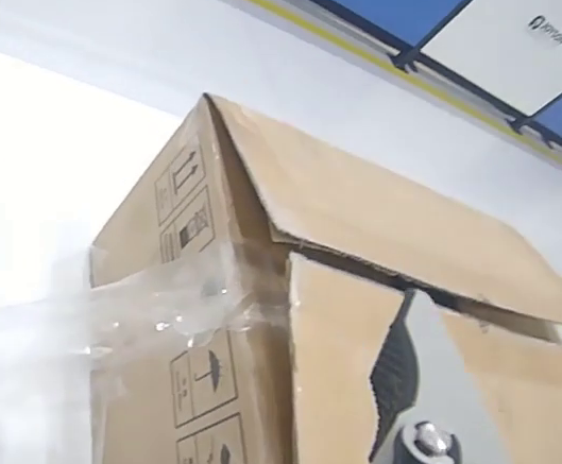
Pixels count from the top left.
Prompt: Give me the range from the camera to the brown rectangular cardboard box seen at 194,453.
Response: 0.7 ft

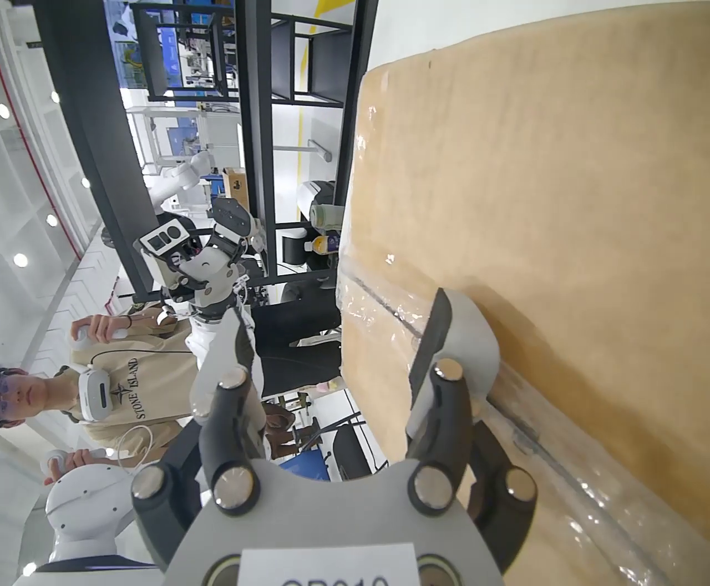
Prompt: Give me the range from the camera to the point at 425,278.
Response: 0.4 ft

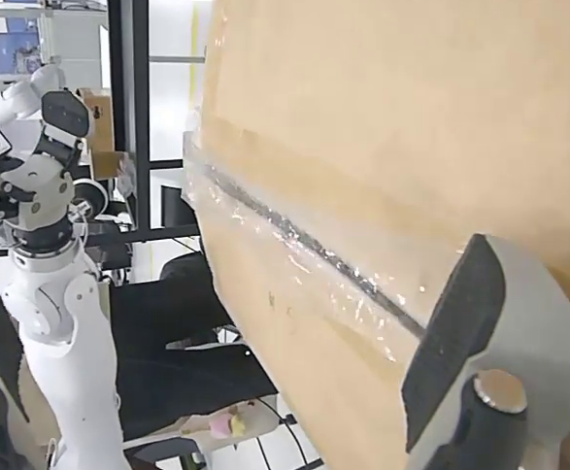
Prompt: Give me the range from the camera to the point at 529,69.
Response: 0.3 ft

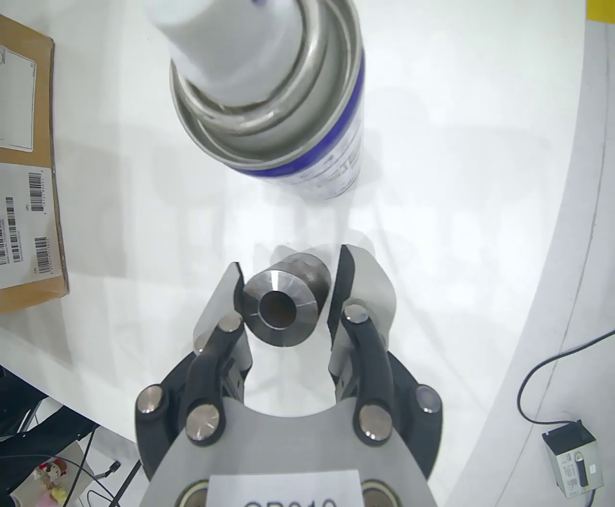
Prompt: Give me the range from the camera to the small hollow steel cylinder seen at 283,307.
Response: 0.3 ft

